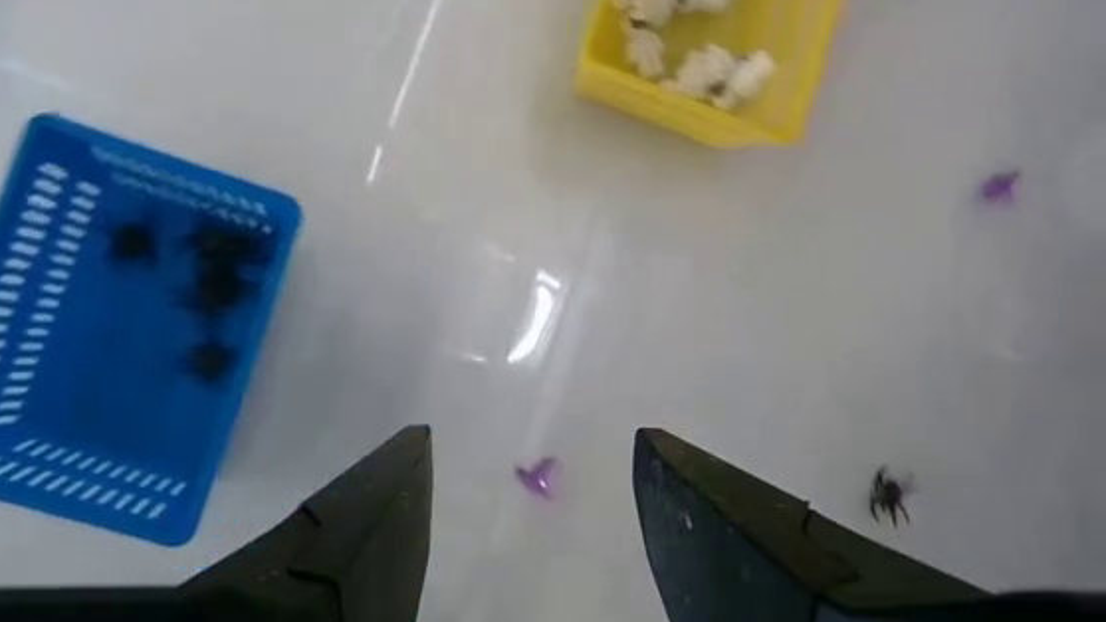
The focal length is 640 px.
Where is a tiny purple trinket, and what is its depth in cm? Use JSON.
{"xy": [536, 476], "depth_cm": 34.0}
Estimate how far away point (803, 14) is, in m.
0.324
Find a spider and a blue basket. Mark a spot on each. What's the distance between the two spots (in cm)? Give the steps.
Spider: at (892, 488), depth ≈ 36.7 cm
Blue basket: at (82, 405), depth ≈ 30.5 cm
Gap in the image plane ≈ 43.2 cm
Depth gap = 36.7 - 30.5 = 6.2 cm
Straight-line distance = √(gap in the image plane² + depth gap²) = √(43.2² + 6.2²) = 43.6 cm
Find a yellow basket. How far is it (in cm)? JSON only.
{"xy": [777, 20], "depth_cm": 34.2}
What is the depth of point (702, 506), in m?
0.080
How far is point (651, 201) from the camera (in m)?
0.350
